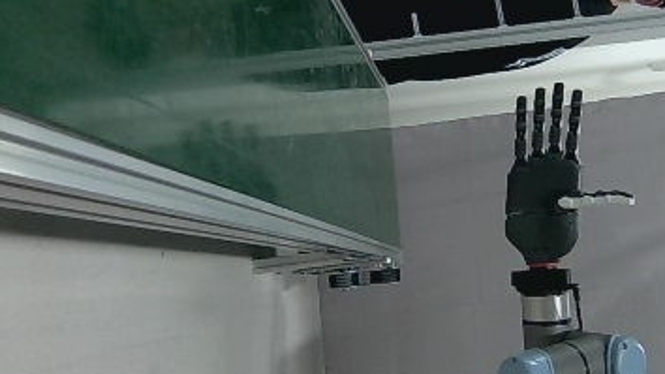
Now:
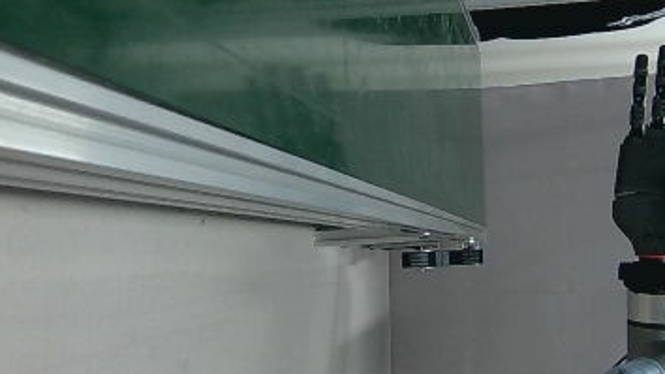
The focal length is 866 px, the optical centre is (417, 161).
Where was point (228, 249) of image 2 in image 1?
[183, 275]
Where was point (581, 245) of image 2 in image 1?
[487, 261]
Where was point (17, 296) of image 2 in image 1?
[38, 311]
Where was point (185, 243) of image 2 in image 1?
[150, 271]
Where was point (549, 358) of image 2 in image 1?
[464, 363]
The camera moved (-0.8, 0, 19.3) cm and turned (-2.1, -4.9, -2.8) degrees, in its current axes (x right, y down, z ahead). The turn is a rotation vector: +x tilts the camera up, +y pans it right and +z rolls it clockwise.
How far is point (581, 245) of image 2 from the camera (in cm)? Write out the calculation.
Match in image 1: (487, 261)
Lens distortion: small
With the camera's turn undone = (487, 261) rotated by (2.1, 4.9, 2.8) degrees = (558, 235)
Parallax in x = 558 - 581 = -23 px
Pixels from centre = 558 - 417 = 141 px
Depth = (focal length * move right - pixels from centre * move ahead) / parallax = (866 * (-0.8) - 141 * 19.3) / (-23) = (-692.8 - 2721.3) / (-23) = -3414.1 / (-23) = 148.4 cm
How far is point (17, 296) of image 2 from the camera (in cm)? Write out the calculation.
Match in image 1: (38, 311)
Lens distortion: small
With the camera's turn undone = (38, 311) rotated by (2.1, 4.9, 2.8) degrees = (119, 258)
Parallax in x = 119 - 17 = 102 px
Pixels from centre = 119 - 417 = -298 px
Depth = (focal length * move right - pixels from centre * move ahead) / parallax = (866 * (-0.8) - (-298) * 19.3) / 102 = (-692.8 - (-5751.4)) / 102 = 5058.6 / 102 = 49.6 cm
